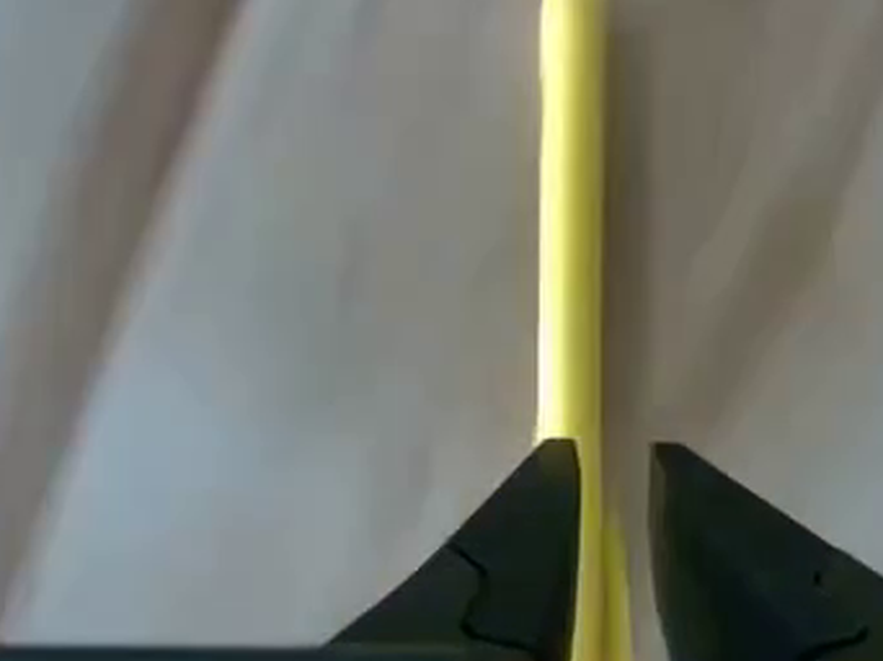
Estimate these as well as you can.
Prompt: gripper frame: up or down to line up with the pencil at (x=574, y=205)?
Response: up

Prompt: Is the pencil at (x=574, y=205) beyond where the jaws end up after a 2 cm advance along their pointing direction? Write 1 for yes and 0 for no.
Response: 1

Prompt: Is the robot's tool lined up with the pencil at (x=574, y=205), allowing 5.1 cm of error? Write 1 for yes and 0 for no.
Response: 1

